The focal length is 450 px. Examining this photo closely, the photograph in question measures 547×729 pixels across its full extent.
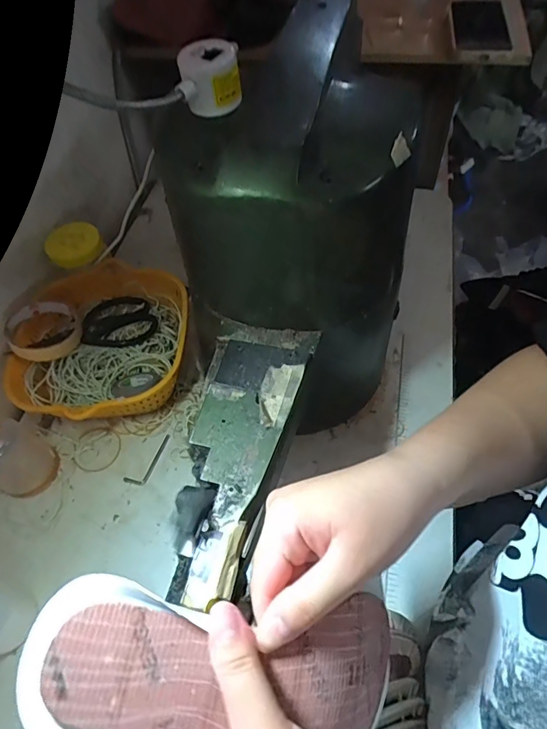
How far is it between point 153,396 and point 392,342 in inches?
12.15

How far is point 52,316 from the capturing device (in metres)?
0.561

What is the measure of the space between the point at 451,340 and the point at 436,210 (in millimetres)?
257

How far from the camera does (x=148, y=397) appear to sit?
49.3 cm

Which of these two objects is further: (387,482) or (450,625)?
(450,625)

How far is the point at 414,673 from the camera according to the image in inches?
14.68

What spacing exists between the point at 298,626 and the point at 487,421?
178mm

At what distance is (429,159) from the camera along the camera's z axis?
0.721 meters

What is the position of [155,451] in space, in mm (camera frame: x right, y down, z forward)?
(-138, 102, 528)

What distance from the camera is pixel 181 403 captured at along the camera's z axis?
0.556 m

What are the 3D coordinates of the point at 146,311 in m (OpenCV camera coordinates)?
(-0.163, -0.068, 0.582)

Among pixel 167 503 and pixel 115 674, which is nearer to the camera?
pixel 115 674

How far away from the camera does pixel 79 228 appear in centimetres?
57.1

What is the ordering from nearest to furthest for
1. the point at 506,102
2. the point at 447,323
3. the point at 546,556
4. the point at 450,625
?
the point at 546,556, the point at 450,625, the point at 447,323, the point at 506,102

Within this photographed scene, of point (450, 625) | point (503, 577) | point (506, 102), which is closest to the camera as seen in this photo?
point (503, 577)

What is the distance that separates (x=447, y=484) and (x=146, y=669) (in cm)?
18.4

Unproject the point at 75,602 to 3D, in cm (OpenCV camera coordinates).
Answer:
(-9.5, 11.4, 21.7)

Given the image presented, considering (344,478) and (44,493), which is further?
(44,493)

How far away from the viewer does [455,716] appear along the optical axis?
0.964 ft

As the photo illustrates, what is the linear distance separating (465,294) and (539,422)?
33.76 inches

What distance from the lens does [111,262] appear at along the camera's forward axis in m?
0.582

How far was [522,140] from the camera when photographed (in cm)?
168.0

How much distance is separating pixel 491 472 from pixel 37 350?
18.22 inches
